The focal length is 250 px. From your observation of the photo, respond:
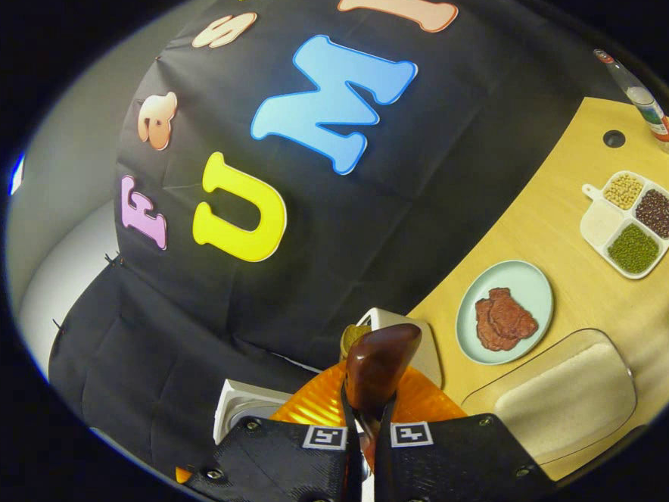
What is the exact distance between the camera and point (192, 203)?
2.226ft

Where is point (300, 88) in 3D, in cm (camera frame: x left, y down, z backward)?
(9.8, -43.9, -46.0)

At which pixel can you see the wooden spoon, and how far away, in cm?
[375, 375], 8.3 cm

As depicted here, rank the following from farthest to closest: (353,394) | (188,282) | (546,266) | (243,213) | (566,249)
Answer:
(188,282)
(243,213)
(546,266)
(566,249)
(353,394)

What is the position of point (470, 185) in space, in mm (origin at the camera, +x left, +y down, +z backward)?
(-319, -182, -501)

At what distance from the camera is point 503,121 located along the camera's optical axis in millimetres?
388

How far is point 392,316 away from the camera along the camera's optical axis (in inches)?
19.75

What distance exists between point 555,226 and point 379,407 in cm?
44.9

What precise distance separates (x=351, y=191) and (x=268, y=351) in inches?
29.54

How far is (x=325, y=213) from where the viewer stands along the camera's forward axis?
2.058 feet

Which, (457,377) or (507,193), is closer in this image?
(457,377)

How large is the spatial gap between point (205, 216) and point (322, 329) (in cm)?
58.9

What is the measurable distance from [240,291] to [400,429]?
826mm

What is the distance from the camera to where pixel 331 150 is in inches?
21.05

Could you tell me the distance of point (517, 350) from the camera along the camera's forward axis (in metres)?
0.28

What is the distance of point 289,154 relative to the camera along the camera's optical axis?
1.830ft

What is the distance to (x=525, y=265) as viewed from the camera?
0.33 m

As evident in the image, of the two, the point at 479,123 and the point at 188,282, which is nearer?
the point at 479,123

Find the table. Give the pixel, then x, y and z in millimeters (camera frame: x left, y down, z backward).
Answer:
[561,205], at (-407, -99, -295)
